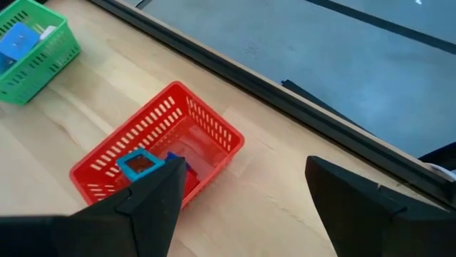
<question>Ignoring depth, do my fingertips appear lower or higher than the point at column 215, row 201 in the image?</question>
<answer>higher</answer>
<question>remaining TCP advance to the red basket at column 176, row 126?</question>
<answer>19.0 cm</answer>
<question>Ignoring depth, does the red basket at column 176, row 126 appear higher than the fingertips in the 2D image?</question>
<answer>yes</answer>
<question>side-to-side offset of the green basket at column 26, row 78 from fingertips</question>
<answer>left 29.8 cm</answer>
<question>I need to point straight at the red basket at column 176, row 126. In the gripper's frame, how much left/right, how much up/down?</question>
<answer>left 7.8 cm; down 5.0 cm</answer>
